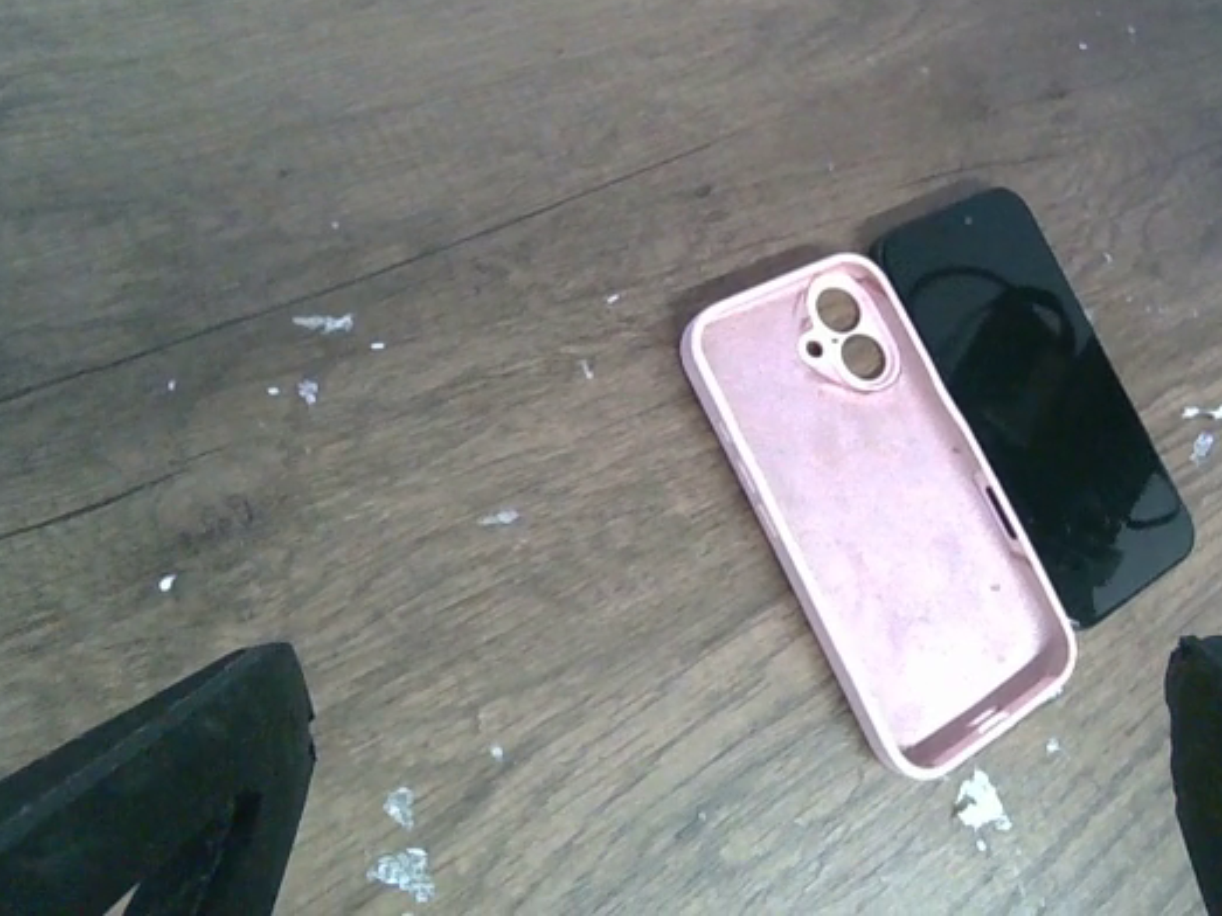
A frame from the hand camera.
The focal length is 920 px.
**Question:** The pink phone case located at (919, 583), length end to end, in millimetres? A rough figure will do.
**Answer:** 154 mm.

